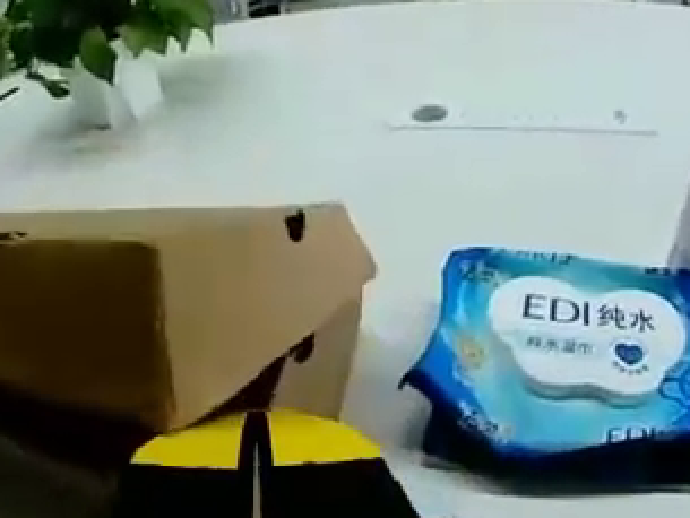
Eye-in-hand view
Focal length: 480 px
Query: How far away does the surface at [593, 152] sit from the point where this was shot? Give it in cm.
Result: 39.3
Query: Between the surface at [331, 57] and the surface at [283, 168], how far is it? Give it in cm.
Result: 34.6
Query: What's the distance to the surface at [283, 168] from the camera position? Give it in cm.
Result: 45.2
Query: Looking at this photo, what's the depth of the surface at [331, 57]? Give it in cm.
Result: 70.8
